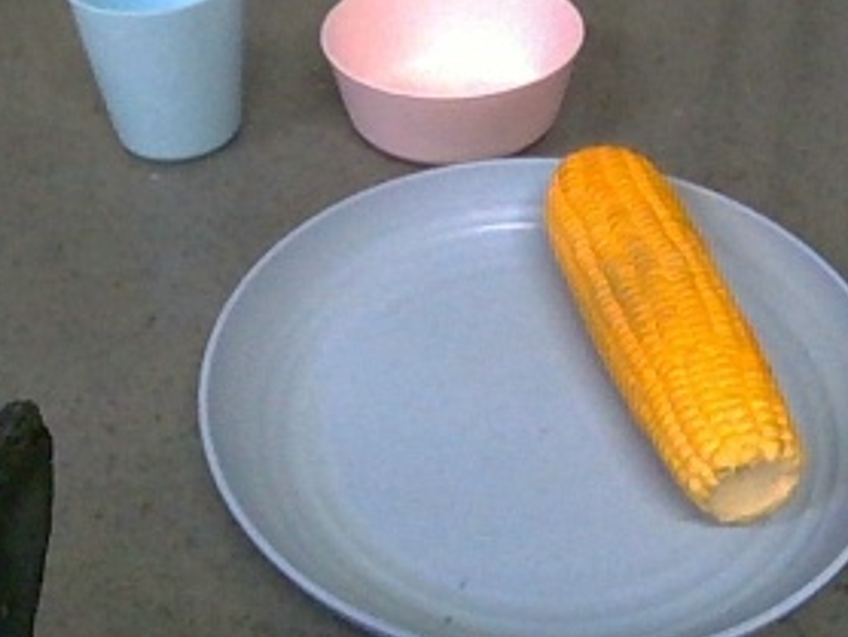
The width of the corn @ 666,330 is 49 millimetres.
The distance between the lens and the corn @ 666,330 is 384 millimetres.
